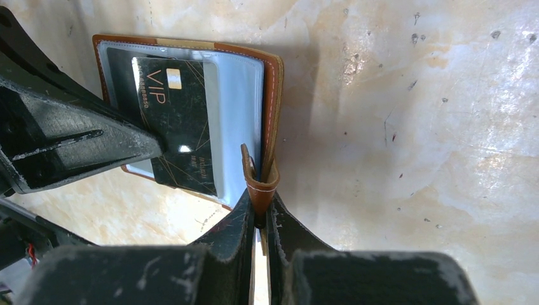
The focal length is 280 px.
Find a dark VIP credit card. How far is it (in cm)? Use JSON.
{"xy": [169, 82], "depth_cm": 15.7}
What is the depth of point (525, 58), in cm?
9.2
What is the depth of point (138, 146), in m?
0.171
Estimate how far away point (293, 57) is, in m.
0.130
